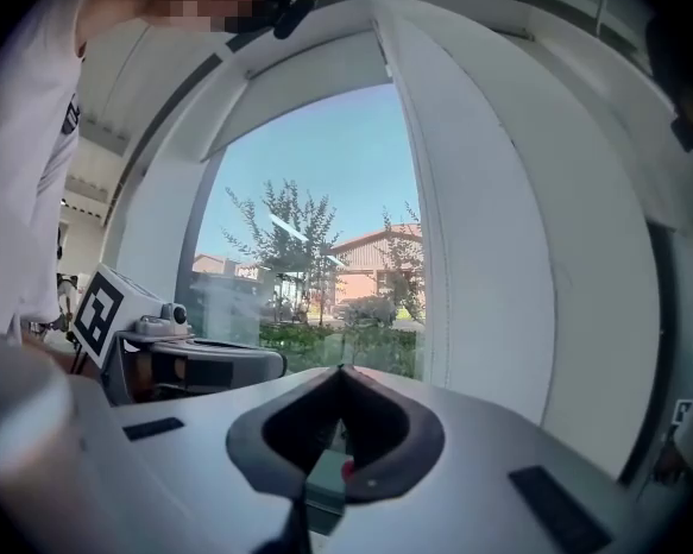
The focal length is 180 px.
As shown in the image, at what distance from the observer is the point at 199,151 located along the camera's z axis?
20.43 inches

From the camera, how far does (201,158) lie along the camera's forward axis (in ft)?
1.748

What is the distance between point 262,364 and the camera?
0.126 metres

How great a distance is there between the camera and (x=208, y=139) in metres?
0.543

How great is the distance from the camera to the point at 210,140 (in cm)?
54.8

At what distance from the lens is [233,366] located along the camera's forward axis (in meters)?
0.114
